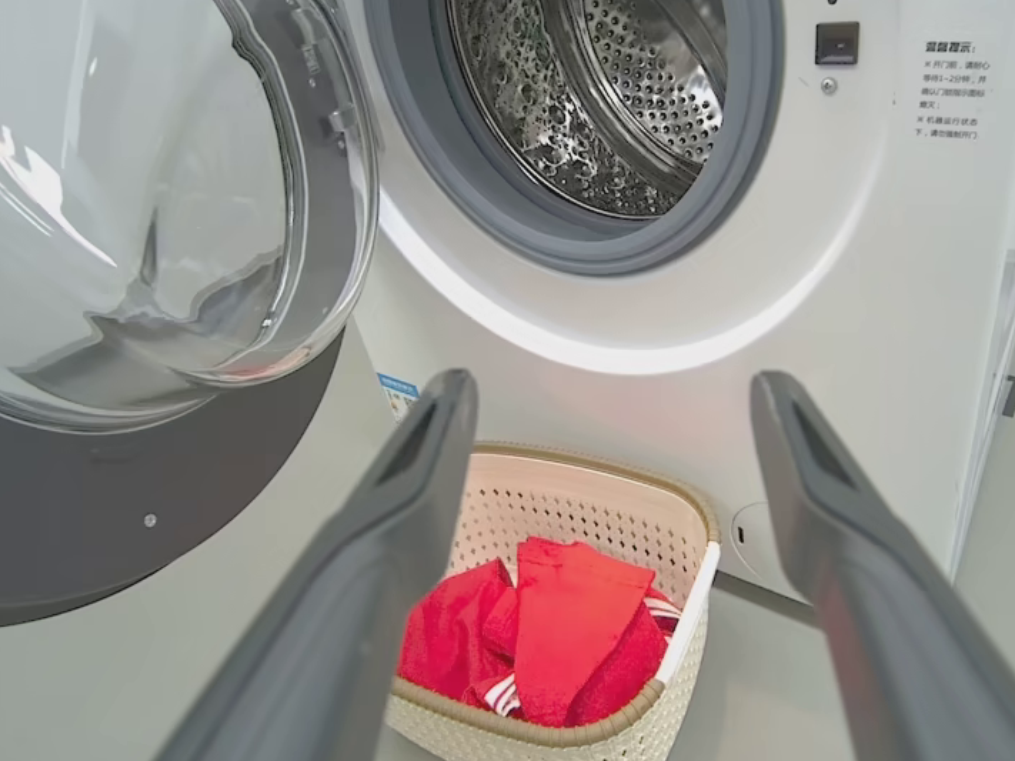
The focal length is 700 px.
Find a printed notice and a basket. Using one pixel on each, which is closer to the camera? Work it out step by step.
Printed notice: pixel (957, 62), depth ≈ 30.7 cm
Basket: pixel (563, 497), depth ≈ 58.6 cm
Depths: 30.7 < 58.6
Answer: printed notice
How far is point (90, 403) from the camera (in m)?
0.328
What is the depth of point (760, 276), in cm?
43.7
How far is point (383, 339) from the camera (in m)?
0.684
